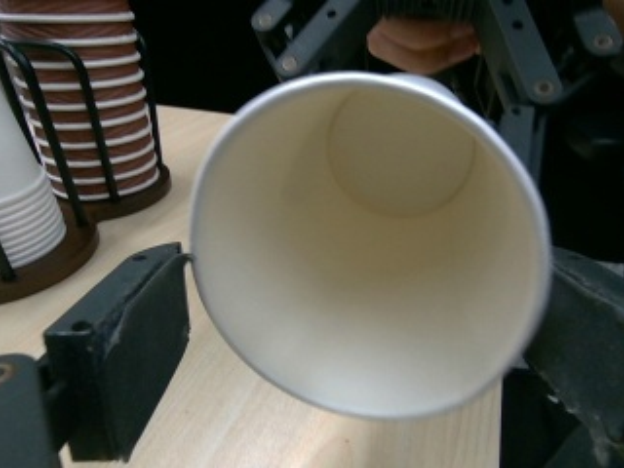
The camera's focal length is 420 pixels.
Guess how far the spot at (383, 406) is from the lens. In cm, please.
About 10.5 centimeters.
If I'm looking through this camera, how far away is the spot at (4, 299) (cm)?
Its depth is about 25.0 centimeters.
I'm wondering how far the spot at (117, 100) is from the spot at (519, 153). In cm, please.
Estimated: 28.2 centimeters.
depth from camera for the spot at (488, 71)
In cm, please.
Maybe 14.2 centimeters.
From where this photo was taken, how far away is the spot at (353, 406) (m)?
0.106 meters from the camera.
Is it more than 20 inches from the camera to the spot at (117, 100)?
no
